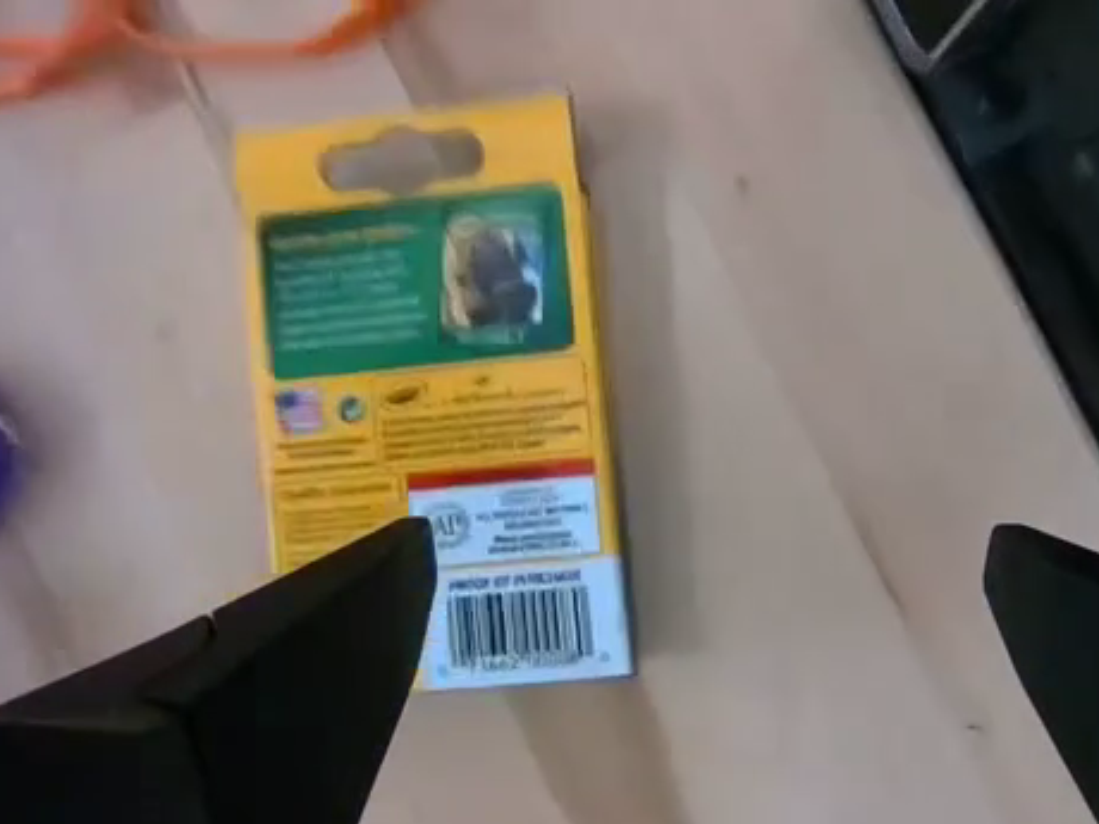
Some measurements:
### Does the box stretch wider than 30 millimetres?
a. No
b. Yes
b.

### Next: overall length of the box.
a. 227 millimetres
b. 114 millimetres
b.

### What distance separates the box from the camera?
a. 84 millimetres
b. 155 millimetres
b.

